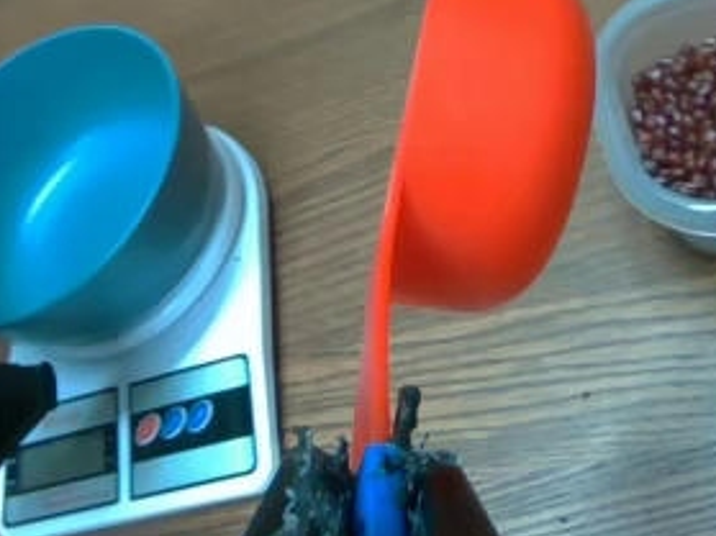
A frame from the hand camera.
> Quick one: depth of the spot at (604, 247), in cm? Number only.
38.0
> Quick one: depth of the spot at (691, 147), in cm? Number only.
33.3
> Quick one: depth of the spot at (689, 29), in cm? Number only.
34.6
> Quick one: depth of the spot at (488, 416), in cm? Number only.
36.9
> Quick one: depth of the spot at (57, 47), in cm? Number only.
44.4
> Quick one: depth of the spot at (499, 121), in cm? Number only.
11.3
